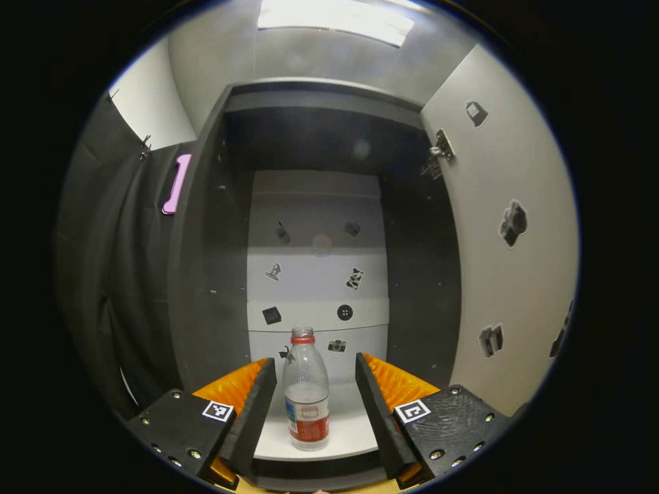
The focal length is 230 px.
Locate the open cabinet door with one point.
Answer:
[513, 234]

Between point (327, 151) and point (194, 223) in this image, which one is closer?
point (194, 223)

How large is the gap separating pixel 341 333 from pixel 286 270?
0.223 m

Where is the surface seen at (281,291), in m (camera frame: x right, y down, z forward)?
(-0.111, 0.119, 0.496)

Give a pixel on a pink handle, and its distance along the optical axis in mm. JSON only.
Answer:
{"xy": [176, 184], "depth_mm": 743}

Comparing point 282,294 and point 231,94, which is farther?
point 282,294

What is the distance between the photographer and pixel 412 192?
40.9 centimetres

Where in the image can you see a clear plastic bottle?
(306,392)

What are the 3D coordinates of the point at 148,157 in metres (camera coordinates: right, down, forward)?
(-0.990, -0.575, 0.797)

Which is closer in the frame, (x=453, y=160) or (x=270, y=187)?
(x=453, y=160)

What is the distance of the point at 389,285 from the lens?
1.708 ft

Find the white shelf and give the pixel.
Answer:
(351, 430)

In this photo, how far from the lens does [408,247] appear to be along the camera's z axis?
433 millimetres

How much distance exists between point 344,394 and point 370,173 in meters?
0.634

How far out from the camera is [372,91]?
30.6 cm

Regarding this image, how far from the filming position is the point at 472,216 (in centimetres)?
25.1

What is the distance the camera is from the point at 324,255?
537 millimetres

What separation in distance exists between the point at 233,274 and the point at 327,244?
246mm

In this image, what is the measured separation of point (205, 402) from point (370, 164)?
0.578 metres

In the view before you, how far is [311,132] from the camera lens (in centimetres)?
37.8

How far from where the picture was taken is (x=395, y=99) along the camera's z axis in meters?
0.323
